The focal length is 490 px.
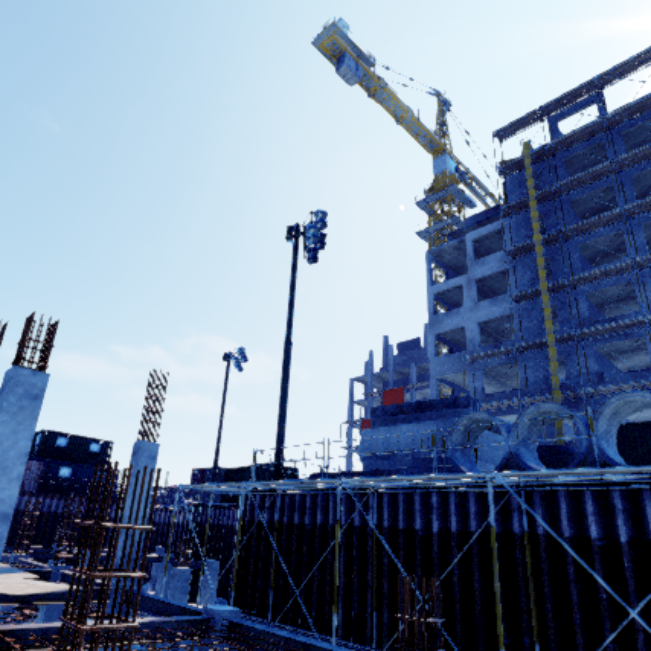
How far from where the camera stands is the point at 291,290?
2076cm

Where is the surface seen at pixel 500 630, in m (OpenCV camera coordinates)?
(3.12, 5.49, 8.77)

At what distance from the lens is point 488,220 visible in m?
49.0

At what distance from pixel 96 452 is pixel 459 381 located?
32810 mm

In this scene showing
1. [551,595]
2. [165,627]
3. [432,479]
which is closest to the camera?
[165,627]

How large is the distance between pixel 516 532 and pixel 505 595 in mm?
1319

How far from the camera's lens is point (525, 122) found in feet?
142

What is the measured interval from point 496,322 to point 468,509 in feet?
107

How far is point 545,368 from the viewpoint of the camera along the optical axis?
3595 centimetres

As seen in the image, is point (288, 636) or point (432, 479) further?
point (432, 479)

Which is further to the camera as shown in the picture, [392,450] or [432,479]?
[392,450]

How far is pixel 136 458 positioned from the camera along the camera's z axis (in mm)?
14592

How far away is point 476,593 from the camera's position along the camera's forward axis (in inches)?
427

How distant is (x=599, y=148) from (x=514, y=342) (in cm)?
1678

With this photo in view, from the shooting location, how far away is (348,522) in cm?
1373

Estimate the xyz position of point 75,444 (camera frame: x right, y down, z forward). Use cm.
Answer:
(-2166, 1034, 4035)

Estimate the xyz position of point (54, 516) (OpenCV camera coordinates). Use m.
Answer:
(-19.71, 13.86, 33.54)

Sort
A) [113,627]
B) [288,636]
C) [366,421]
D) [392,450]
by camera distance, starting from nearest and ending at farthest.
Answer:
1. [113,627]
2. [288,636]
3. [392,450]
4. [366,421]

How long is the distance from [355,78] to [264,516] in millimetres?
50737

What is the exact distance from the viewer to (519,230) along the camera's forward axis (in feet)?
135

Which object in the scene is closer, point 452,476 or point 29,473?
point 452,476

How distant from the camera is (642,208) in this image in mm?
34395

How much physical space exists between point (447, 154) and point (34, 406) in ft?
216
